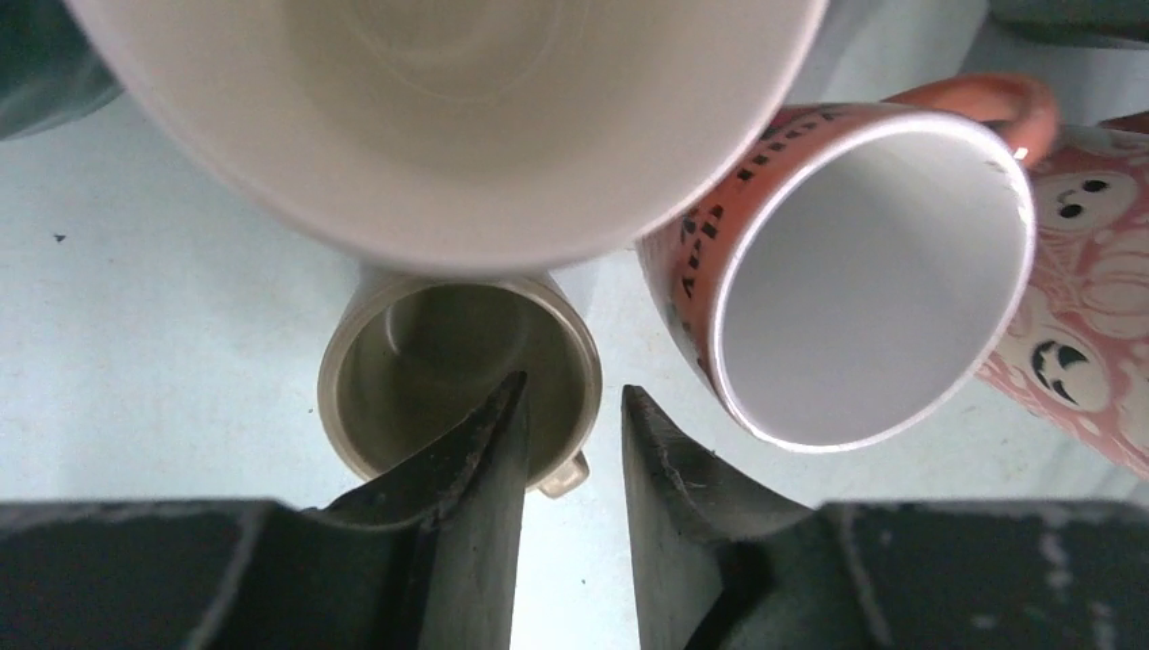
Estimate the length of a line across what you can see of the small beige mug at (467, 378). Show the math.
Real size ~ 6.7 cm
Opposite edges: (321, 365), (602, 391)
Size in pixels = sqrt((602 - 321)**2 + (391 - 365)**2) = 282 px
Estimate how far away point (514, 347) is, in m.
0.183
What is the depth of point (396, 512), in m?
0.069
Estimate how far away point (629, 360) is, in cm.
20.7
